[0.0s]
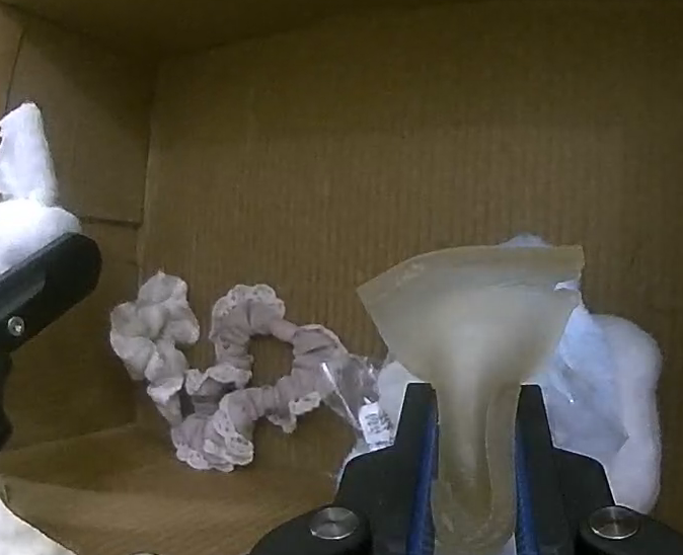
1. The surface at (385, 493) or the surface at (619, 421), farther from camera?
The surface at (619, 421).
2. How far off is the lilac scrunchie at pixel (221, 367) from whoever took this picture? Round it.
9 in.
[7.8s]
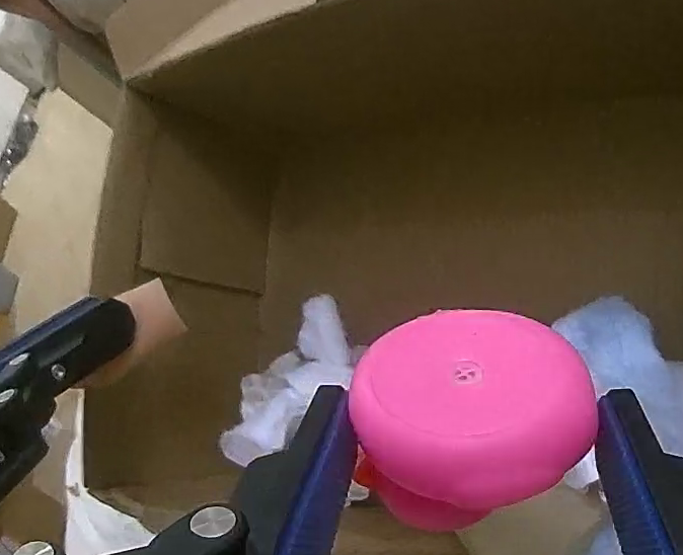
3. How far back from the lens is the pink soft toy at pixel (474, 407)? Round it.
4 in.
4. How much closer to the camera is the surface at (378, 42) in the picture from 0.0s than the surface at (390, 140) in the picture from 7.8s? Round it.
3 in.
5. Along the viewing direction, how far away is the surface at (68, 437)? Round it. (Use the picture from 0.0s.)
10 in.
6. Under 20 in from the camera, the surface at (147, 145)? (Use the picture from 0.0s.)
Yes.
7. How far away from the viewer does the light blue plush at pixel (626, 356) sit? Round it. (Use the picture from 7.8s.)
6 in.
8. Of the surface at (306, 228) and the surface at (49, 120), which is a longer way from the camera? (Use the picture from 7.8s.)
The surface at (49, 120).
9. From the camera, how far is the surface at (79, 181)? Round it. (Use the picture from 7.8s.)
72 in.
